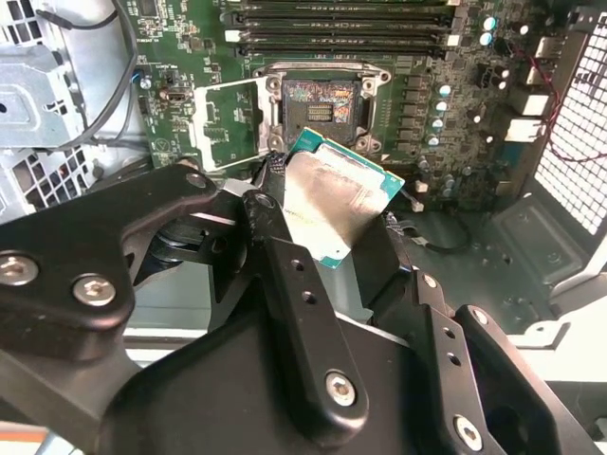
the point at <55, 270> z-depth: 6.2 centimeters
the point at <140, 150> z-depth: 33.1 centimeters
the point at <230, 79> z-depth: 28.3 centimeters
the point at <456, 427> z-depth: 6.6 centimeters
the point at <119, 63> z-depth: 29.0 centimeters
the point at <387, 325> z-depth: 10.7 centimeters
